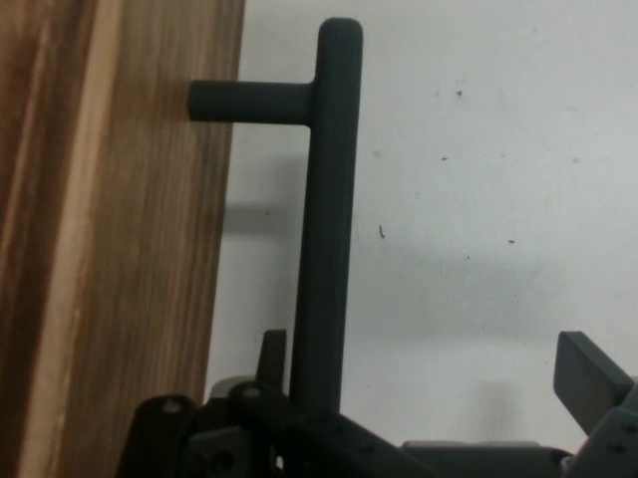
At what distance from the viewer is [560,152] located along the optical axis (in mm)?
254

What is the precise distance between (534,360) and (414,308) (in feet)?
0.165

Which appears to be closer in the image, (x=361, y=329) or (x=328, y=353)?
(x=328, y=353)

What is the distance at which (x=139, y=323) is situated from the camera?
0.164 metres

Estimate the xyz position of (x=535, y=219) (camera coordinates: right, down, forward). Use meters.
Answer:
(0.089, -0.008, 0.249)

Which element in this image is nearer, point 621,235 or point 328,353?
point 328,353

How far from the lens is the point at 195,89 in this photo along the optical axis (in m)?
0.195

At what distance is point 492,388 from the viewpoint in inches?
9.35

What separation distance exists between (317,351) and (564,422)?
4.66 inches

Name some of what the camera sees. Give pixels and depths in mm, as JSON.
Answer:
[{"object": "handle", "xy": [324, 229], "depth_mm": 177}]

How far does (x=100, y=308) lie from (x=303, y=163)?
0.142 meters

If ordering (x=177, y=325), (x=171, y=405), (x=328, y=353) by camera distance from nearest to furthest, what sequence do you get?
1. (x=171, y=405)
2. (x=328, y=353)
3. (x=177, y=325)

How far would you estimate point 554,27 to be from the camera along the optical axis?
266 millimetres

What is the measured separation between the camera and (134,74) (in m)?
0.150

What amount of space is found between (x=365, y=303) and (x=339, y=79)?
0.329 ft

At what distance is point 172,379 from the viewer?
198 millimetres

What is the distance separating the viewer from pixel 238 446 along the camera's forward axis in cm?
12.1

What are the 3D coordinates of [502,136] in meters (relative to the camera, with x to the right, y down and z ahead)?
(0.078, -0.043, 0.258)
